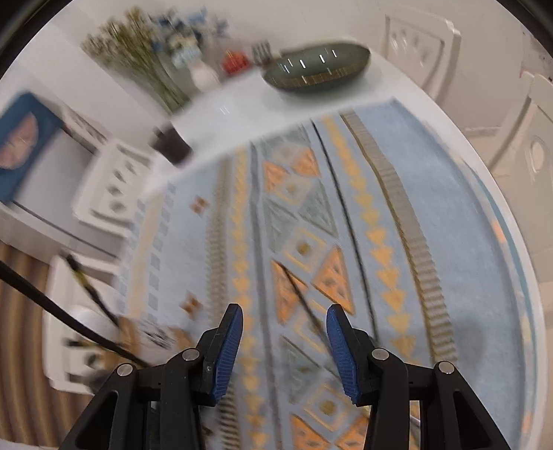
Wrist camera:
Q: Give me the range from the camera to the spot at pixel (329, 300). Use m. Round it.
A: Close to 0.25 metres.
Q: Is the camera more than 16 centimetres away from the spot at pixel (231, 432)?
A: yes
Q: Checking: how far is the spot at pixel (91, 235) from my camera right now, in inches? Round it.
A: The camera is 24 inches from the spot at pixel (91, 235).
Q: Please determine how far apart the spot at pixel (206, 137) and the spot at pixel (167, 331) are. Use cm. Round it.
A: Estimated: 49 centimetres.
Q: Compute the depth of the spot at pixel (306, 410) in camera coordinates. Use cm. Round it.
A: Maybe 20 centimetres.
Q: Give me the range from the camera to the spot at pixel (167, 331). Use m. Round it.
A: 0.27 metres from the camera.
